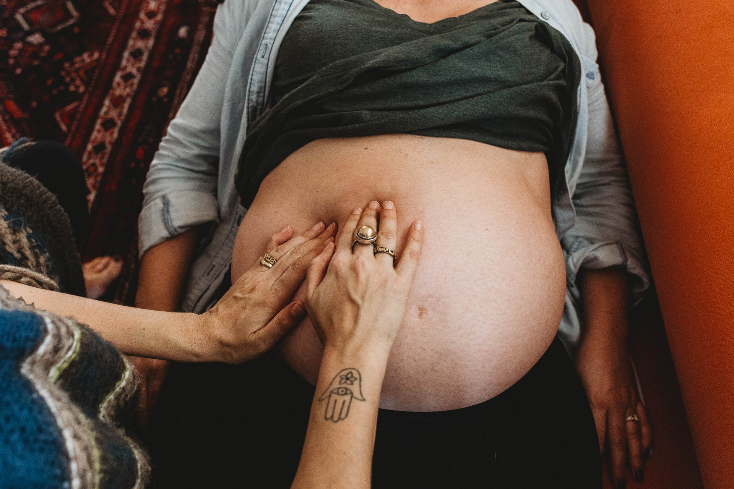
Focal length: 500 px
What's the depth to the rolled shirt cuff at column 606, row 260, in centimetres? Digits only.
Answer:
64
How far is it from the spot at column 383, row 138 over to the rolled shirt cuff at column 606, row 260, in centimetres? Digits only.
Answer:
33
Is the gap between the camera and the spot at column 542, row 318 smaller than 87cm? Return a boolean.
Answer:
True
